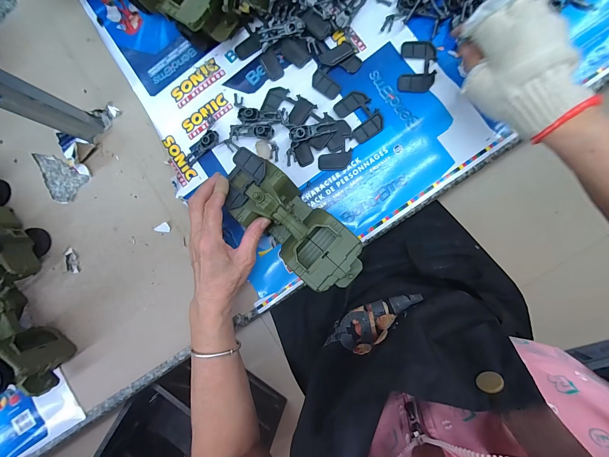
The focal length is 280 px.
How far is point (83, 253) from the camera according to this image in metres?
0.436

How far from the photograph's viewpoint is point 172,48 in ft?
1.395

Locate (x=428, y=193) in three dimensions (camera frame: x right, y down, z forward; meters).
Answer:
(0.163, -0.046, 0.371)

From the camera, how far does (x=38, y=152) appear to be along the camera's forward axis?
449 millimetres

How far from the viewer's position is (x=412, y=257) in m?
0.473

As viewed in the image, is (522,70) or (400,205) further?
(400,205)

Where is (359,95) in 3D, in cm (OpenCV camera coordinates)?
(7.5, -18.2, 38.4)

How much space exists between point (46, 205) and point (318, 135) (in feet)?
1.431

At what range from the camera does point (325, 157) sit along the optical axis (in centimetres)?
38.8

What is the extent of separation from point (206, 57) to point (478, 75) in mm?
358

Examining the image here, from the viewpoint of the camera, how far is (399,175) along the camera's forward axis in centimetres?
37.5

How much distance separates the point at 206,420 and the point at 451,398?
0.858ft

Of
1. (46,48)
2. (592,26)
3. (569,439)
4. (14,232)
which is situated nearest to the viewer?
(569,439)

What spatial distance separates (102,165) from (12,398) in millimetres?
378

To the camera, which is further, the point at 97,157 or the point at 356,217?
the point at 97,157

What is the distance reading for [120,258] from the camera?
42.4 centimetres

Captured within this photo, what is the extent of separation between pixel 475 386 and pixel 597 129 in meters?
0.253

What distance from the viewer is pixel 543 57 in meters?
0.252

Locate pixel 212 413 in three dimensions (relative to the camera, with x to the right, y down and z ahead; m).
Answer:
(-0.101, 0.202, 0.308)

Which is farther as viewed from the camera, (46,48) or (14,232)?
(46,48)

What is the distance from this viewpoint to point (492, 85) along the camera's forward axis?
0.914ft

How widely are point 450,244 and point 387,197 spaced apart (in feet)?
0.600

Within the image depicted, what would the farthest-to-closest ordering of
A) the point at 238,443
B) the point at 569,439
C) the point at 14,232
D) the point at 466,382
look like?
the point at 14,232, the point at 238,443, the point at 466,382, the point at 569,439
